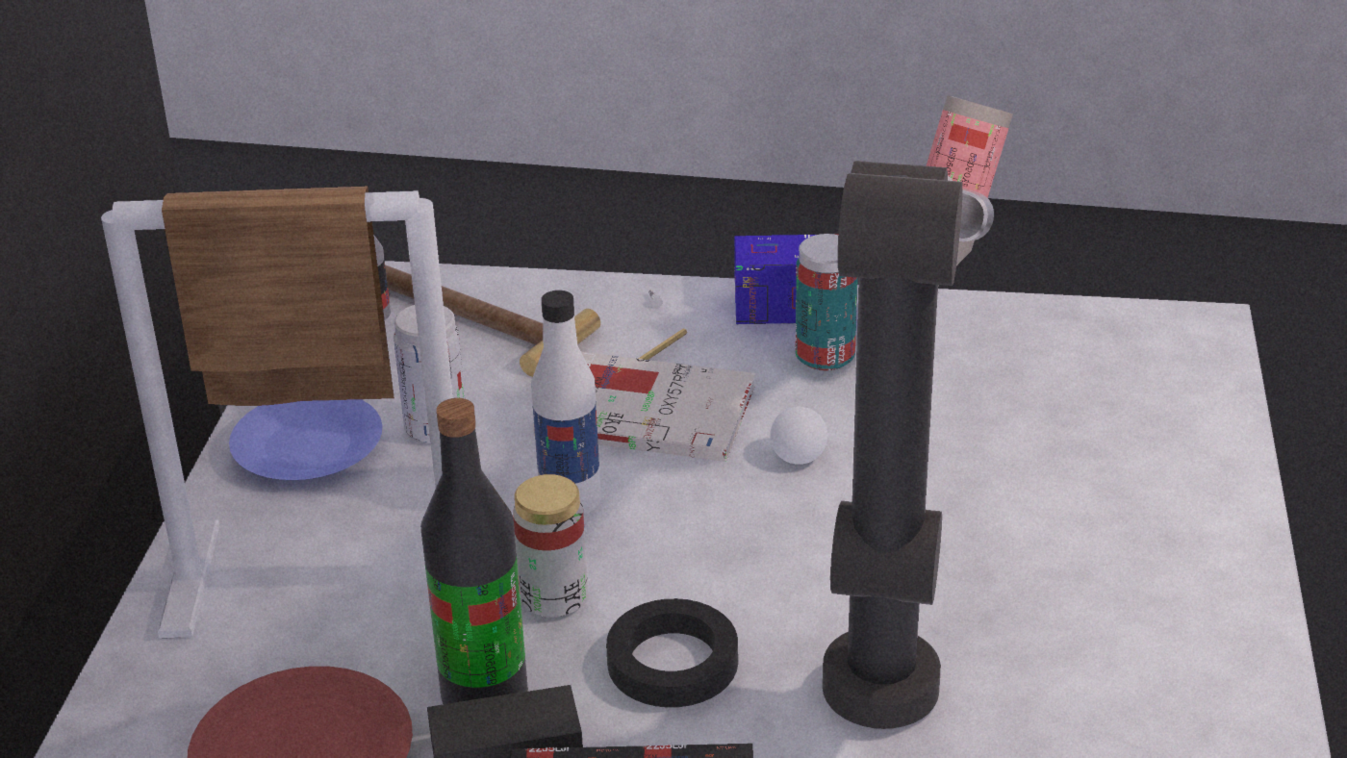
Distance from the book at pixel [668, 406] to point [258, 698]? 1.8 ft
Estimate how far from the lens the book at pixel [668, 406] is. 6.9 ft
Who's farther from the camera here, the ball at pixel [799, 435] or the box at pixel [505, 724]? the ball
